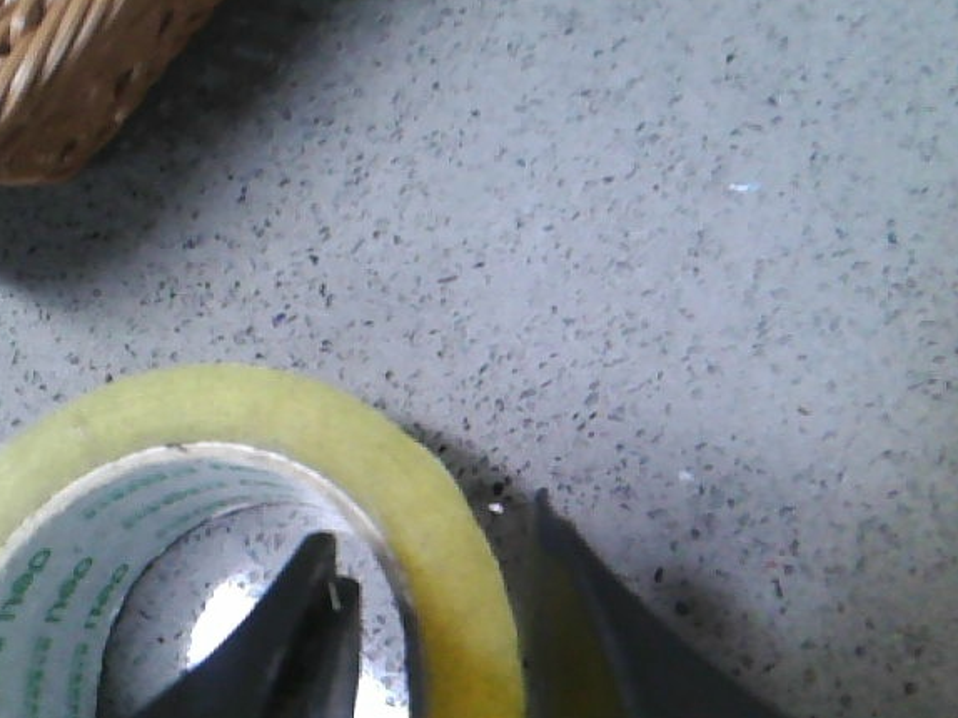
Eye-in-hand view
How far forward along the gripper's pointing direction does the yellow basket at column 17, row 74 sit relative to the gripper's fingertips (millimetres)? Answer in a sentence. To be level with the yellow basket at column 17, row 74, the gripper must still advance 64 mm.
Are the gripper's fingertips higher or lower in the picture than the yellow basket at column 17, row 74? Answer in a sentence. The gripper's fingertips are lower in the picture.
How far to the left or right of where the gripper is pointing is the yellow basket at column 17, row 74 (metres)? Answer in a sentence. The lateral offset of the yellow basket at column 17, row 74 from the gripper fingertips is 0.078 m to the left.
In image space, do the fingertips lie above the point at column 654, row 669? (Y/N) Y.
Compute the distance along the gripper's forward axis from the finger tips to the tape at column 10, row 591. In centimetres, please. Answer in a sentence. The fingertips would draw even with the tape at column 10, row 591 after a forward move of 2.4 cm.
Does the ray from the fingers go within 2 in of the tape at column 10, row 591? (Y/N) N
